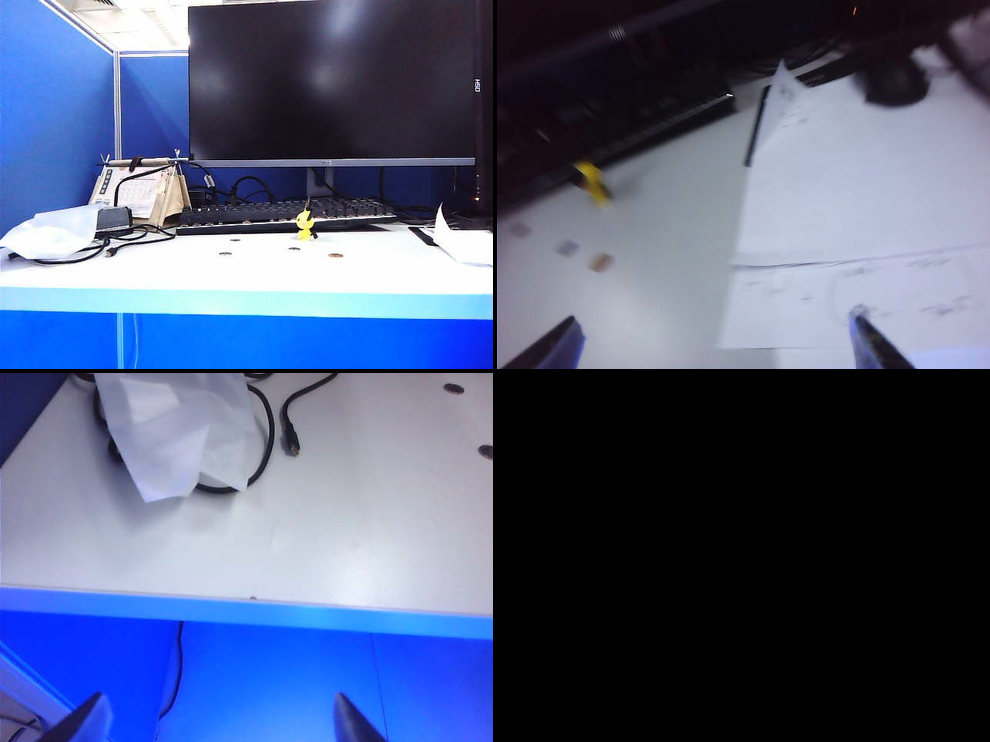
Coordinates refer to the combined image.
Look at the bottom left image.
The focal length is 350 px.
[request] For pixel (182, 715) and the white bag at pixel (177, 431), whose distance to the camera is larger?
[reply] Pixel (182, 715).
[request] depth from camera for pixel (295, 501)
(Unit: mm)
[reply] 228mm.
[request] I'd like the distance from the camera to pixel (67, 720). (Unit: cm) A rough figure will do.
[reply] 8cm.
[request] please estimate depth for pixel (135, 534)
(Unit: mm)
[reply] 203mm.
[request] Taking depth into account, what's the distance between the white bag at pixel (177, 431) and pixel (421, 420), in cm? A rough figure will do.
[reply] 21cm.
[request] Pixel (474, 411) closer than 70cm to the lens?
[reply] Yes.
